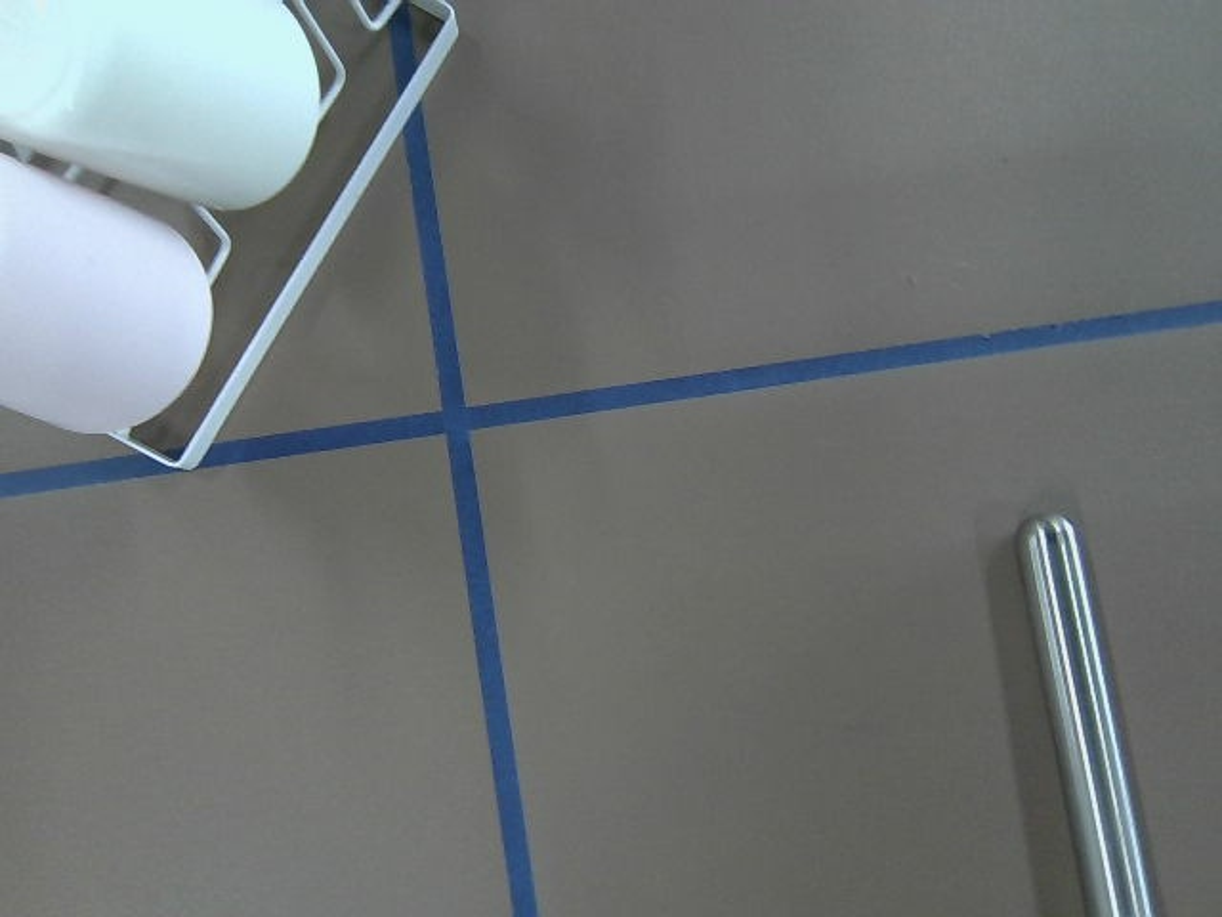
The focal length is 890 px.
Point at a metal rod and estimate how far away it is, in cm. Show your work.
Position in the image: (1117, 887)
Endpoints: (1055, 725), (1113, 713)
Span in pixels = √((1113 − 1055)² + (725 − 713)²) = 59 px
Real span ≈ 2.3 cm
Distance = focal length × real span / span in pixels = 890 × 2.3 / 59 = 34.7 cm
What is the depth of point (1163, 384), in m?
0.390
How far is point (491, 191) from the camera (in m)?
0.387
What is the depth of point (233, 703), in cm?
36.2
